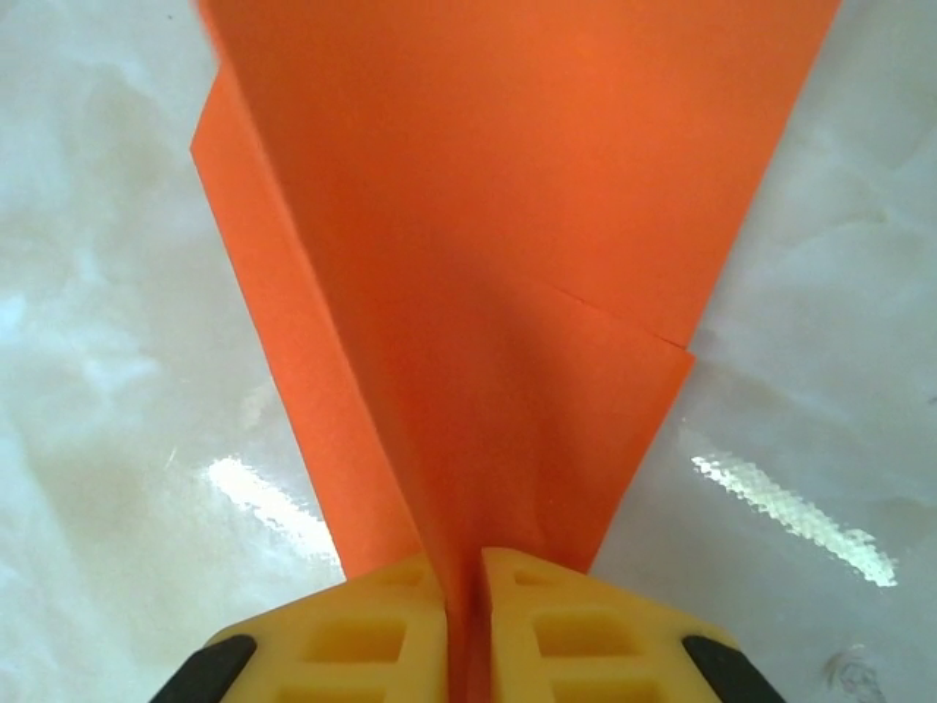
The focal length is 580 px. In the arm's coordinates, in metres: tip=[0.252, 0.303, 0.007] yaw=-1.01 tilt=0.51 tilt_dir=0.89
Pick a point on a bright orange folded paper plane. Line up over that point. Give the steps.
Bright orange folded paper plane: pixel (483, 264)
Where the gripper would land: (473, 573)
Gap right in the image ≈ 0.002 m
Gap up in the image ≈ 0.050 m
Image right, in the arm's axes = (cos(yaw), sin(yaw)) = (cos(-1.01), sin(-1.01)) = (0.532, -0.847)
Image up, in the arm's axes = (-sin(yaw), cos(yaw)) = (0.847, 0.532)
Move = gap right × image right + gap up × image up = 0.002 × (0.532, -0.847) + 0.050 × (0.847, 0.532) = (0.043, 0.025) m
New position = tip + move = (0.252, 0.303) + (0.043, 0.025) = (0.295, 0.328) m
Length of the move = √(0.043² + 0.025²) = 0.050 m
Lined up before moving (within 0.02 m)? 0.050 ≥ 0.02, so no
